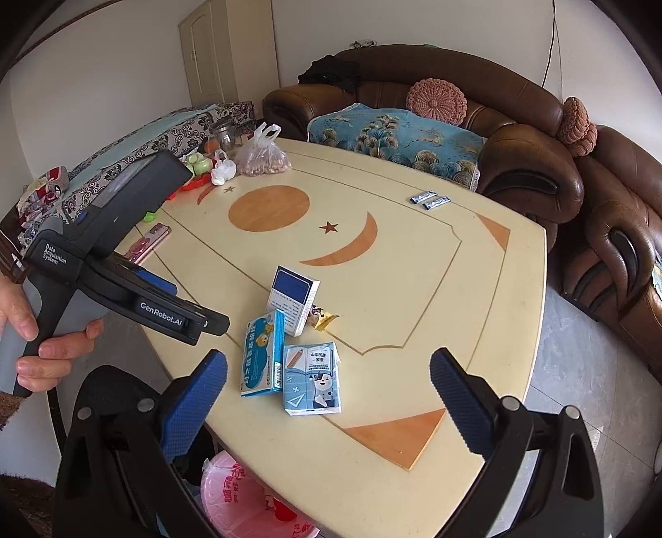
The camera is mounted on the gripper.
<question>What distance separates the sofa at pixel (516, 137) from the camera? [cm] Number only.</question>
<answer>70.3</answer>
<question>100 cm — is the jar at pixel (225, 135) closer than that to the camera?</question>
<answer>yes</answer>
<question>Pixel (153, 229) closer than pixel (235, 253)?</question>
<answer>no</answer>
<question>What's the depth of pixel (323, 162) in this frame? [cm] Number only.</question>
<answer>73.4</answer>
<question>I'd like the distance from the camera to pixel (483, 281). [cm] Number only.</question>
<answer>40.4</answer>
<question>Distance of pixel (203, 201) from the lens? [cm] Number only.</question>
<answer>64.4</answer>
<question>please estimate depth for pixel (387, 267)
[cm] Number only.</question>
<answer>43.9</answer>
